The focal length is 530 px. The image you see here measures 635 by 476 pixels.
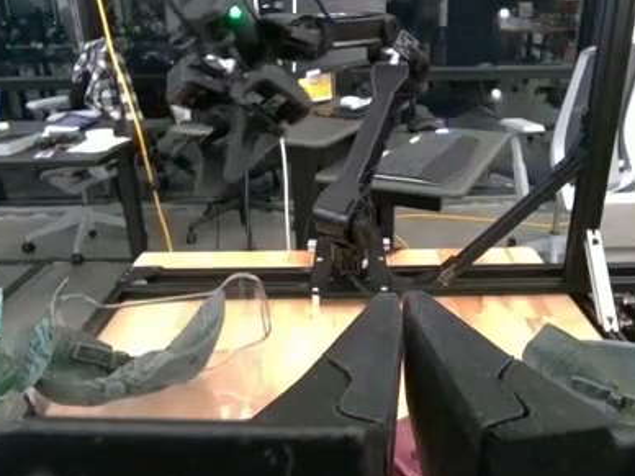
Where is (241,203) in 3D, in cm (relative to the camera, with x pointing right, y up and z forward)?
(-44.4, 20.6, 316.8)

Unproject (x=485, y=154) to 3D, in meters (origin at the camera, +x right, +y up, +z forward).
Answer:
(0.440, 0.219, 1.356)

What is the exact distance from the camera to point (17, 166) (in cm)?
180.3

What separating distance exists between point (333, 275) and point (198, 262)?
0.28 m

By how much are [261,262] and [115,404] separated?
456mm

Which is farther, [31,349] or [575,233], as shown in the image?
[575,233]

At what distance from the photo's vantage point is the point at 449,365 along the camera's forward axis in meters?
0.07

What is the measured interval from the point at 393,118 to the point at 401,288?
0.27 m

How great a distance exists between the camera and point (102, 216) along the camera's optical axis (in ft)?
10.44

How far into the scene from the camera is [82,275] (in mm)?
2761

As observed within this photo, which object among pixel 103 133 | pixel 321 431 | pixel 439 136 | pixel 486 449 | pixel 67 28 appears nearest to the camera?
pixel 321 431

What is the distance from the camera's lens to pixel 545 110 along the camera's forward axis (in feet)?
11.20

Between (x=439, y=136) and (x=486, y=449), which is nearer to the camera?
(x=486, y=449)

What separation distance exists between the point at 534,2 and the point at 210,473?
12.536 ft

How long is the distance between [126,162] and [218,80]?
1.75 meters

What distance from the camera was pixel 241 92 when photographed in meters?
0.55

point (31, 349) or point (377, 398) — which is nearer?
point (377, 398)

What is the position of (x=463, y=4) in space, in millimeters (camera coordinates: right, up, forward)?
(940, 1500, 3287)

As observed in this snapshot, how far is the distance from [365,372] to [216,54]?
1.757 ft

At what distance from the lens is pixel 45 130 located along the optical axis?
2.15 metres

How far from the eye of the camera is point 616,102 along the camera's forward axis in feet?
2.30

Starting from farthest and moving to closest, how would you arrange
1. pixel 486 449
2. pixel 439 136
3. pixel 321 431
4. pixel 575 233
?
pixel 439 136, pixel 575 233, pixel 486 449, pixel 321 431

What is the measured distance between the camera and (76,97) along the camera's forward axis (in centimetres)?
272.7
